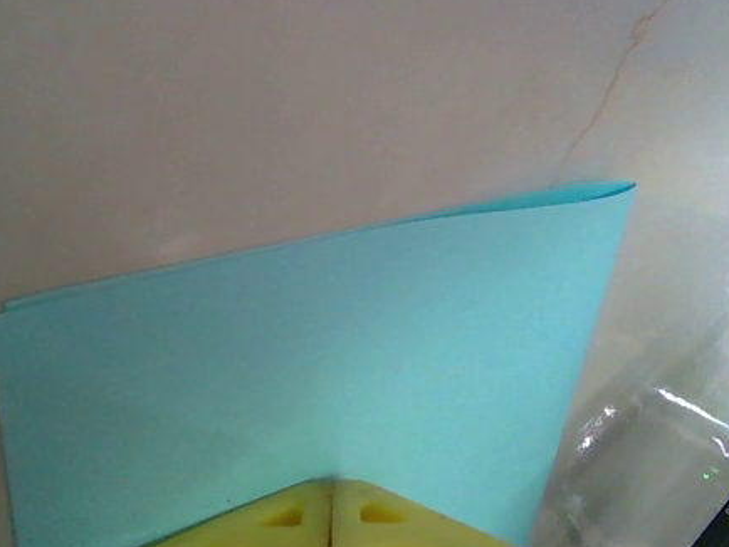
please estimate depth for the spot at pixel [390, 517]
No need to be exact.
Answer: 81 mm
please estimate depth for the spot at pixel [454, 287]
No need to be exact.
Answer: 94 mm
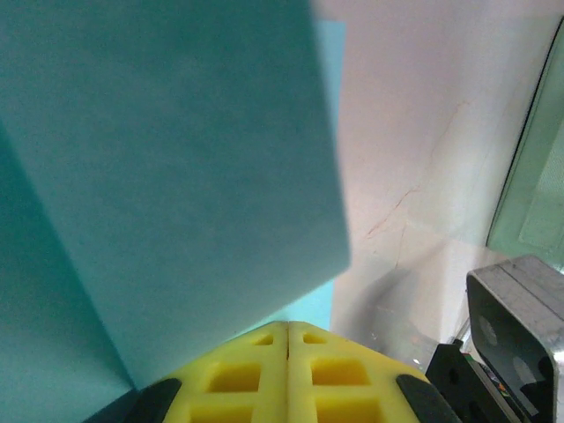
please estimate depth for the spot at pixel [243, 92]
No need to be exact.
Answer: 61 mm
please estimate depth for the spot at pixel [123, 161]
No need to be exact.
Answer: 48 mm
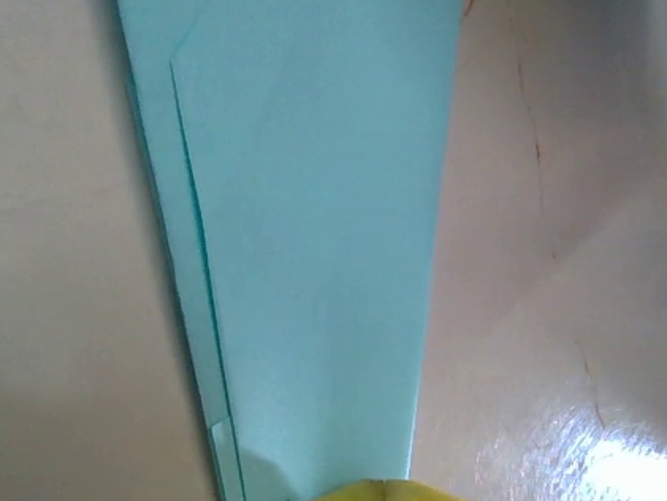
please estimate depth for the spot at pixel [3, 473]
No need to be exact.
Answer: 61 mm
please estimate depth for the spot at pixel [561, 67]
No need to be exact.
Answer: 134 mm
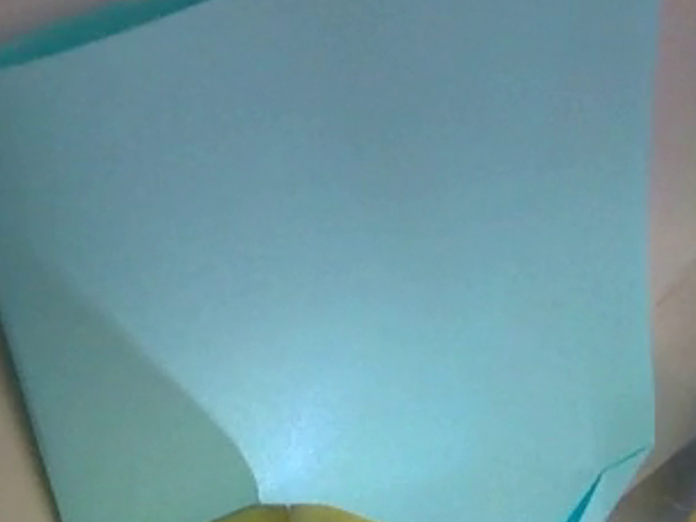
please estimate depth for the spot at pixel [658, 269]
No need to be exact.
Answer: 157 mm
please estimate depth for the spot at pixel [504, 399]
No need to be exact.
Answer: 125 mm
